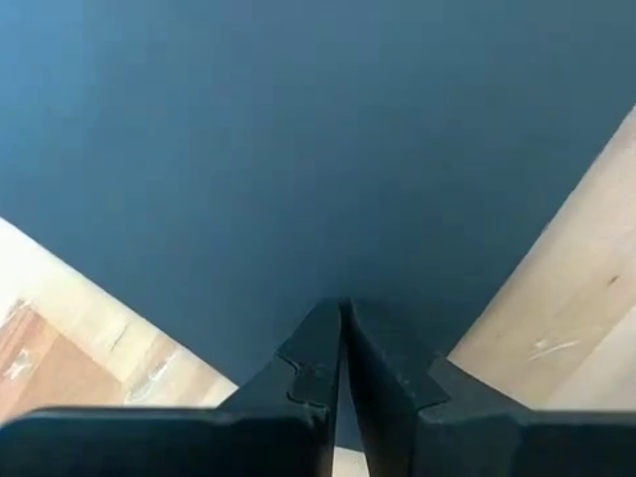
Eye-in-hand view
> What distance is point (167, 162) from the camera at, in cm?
10.7 cm
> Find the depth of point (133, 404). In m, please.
0.115 m
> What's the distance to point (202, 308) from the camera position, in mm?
110 mm
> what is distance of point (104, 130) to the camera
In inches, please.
4.3 in
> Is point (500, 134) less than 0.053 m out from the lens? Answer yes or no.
no
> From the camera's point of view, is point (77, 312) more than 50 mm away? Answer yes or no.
yes
